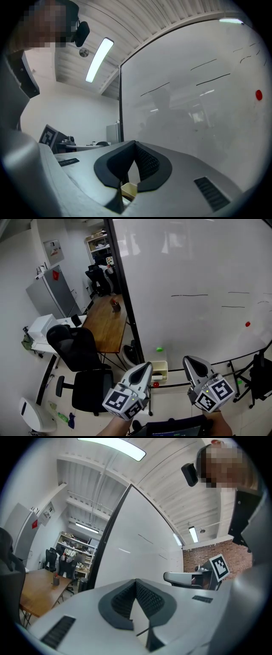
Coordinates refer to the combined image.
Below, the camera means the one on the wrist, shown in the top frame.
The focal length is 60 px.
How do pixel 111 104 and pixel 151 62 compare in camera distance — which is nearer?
pixel 151 62

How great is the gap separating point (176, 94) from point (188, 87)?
0.145 ft

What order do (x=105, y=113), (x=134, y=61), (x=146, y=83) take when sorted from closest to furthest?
1. (x=146, y=83)
2. (x=134, y=61)
3. (x=105, y=113)

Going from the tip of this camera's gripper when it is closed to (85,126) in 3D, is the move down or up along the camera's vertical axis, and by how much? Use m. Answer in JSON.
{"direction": "down", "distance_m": 0.582}

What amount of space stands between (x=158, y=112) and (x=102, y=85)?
2.670 m

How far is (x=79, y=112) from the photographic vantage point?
1.755m

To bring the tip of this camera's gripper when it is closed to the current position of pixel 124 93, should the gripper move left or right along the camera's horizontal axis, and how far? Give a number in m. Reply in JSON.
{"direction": "left", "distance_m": 0.056}

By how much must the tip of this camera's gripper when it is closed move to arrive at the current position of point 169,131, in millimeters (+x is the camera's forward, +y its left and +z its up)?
(67, -105, -17)

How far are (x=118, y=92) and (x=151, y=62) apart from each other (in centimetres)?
285.4

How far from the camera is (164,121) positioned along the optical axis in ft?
0.621

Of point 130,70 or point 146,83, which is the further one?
point 130,70

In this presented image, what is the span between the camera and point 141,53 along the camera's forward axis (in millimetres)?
350

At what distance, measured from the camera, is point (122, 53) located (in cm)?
135.9

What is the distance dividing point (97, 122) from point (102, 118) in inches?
9.79

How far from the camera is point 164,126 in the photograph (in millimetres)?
186

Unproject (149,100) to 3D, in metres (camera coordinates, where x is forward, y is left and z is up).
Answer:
(0.241, -0.050, 0.028)

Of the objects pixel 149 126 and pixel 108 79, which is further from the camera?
pixel 108 79

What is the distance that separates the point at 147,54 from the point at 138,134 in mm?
420

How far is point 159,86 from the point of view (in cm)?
22.5

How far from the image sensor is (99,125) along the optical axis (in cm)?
209.7

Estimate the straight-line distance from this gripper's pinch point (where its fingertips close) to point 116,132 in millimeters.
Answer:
2005

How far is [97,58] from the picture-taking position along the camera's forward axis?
991mm

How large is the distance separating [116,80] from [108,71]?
496 millimetres

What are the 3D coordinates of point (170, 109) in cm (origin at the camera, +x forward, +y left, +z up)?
(18.5, -10.6, -0.6)

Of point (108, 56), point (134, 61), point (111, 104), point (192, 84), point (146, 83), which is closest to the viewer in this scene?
point (192, 84)

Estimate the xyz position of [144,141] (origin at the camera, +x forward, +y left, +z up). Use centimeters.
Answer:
(21.9, -2.7, -12.4)

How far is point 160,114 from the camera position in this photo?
205 mm
